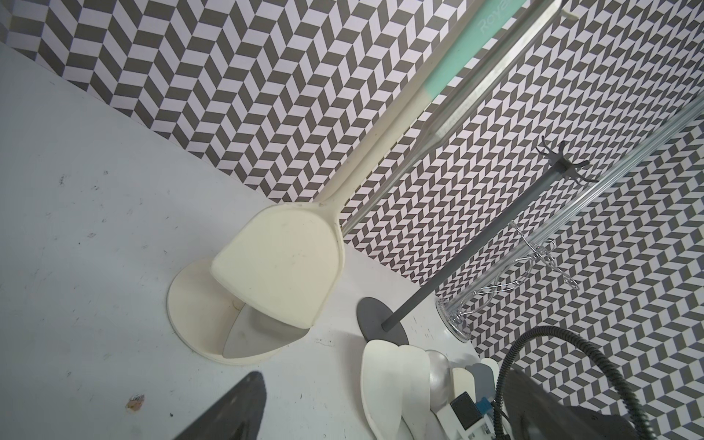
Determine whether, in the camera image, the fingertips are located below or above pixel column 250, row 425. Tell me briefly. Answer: The fingertips appear above pixel column 250, row 425 in the camera image.
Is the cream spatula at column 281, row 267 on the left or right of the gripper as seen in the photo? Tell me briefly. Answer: Left, that's it.
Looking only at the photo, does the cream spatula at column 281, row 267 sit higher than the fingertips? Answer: Yes.
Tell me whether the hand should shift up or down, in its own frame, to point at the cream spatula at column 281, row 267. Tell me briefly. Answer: The gripper should go down.
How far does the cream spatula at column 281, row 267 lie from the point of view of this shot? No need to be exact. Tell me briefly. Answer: Somewhere near 0.21 m.
